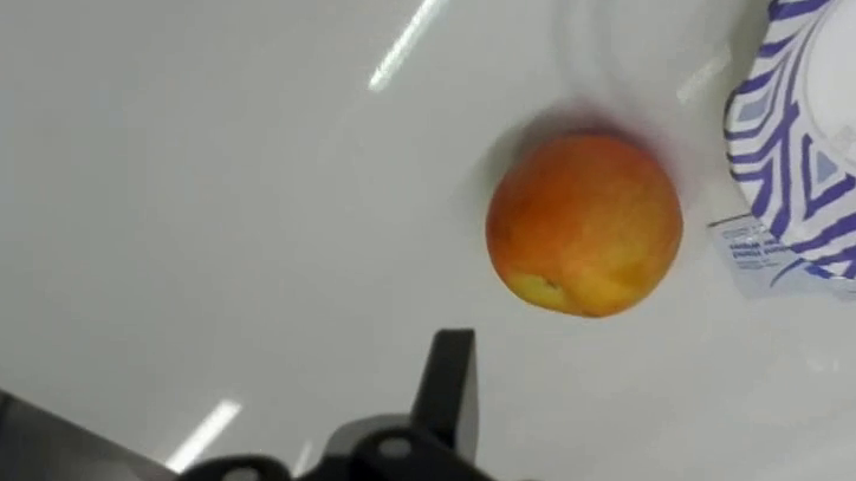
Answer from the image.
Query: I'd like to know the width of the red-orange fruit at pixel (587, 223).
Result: It's about 7.9 cm across.
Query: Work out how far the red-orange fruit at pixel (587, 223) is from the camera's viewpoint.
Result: 33.6 cm from the camera.
